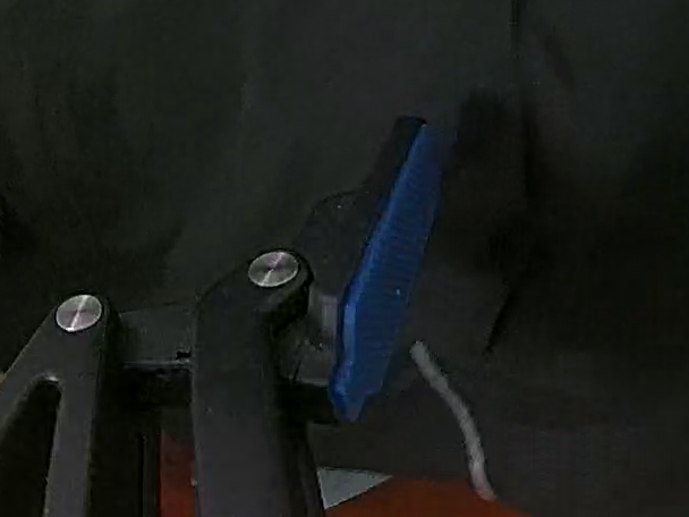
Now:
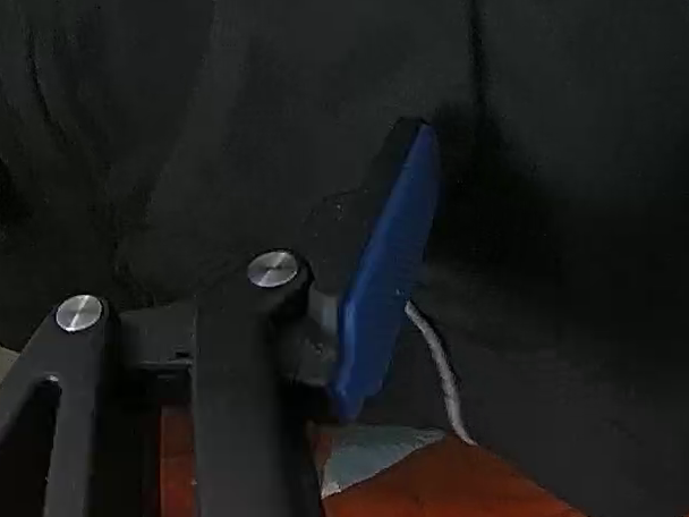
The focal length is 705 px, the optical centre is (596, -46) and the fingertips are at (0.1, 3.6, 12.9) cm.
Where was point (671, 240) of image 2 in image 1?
[687, 305]
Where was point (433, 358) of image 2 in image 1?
[458, 423]
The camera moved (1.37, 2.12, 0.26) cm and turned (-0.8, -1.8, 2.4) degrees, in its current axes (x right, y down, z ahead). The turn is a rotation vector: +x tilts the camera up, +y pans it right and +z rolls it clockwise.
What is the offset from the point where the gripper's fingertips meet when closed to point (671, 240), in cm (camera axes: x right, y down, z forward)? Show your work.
Match in image 1: (687, 305)
Lens distortion: too large to triangulate
Depth ≈ 13.5 cm
Right of the camera ≈ 1.5 cm
Down from the camera ≈ 5.8 cm
From the fingertips = (right, down, depth) - fingertips = (1.5, 5.8, 13.5) - (0.1, 3.6, 12.9) = (1.4, 2.2, 0.6) cm
Between the fingers? no
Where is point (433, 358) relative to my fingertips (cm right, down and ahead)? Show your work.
Match in image 1: (458, 423)
Lens distortion: noticeable, but triangulation still works here
Without the rotation = (458, 423) rotated by (0.8, 1.8, -2.4) degrees = (501, 411)
Shift in x = 501 - 433 = 68 px
Pixels from centre = 501 - 596 = -95 px
Depth = (focal length * move right - pixels from centre * move ahead) / shift = (705 * 1.37 - (-95) * 0.26) / 68 = (965.85 - (-24.7)) / 68 = 990.55 / 68 = 14.6 cm
Right of the camera ≈ -3.9 cm
Down from the camera ≈ 9.7 cm
From the fingertips = (right, down, depth) - fingertips = (-3.9, 9.7, 14.6) - (0.1, 3.6, 12.9) = (-4.0, 6.1, 1.7) cm
Between the fingers? no
